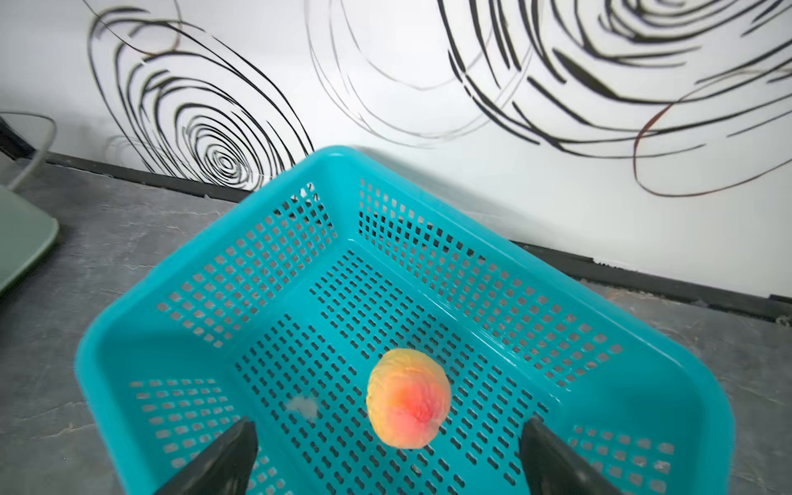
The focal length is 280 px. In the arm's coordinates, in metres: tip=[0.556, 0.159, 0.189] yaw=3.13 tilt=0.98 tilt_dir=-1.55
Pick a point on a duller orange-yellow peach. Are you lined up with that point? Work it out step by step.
Duller orange-yellow peach: pixel (408, 399)
Going straight down, the gripper lands at: (397, 409)
Error right in the picture ≈ 0.007 m
Error up in the picture ≈ 0.006 m
Picture right, in the arm's axes = (cos(yaw), sin(yaw)) = (cos(3.13), sin(3.13)) = (-1.000, 0.012)
Picture up, in the arm's axes = (-sin(yaw), cos(yaw)) = (-0.012, -1.000)
Move = error right · picture right + error up · picture up = 0.007 · (-1.000, 0.012) + 0.006 · (-0.012, -1.000) = (-0.007, -0.006) m
Goal = tip + move = (0.556, 0.159) + (-0.007, -0.006) = (0.549, 0.153) m
Distance to move = √((-0.007)² + (-0.006)²) = 0.009 m
Lined up (within 0.02 m)? 0.009 < 0.02, so yes
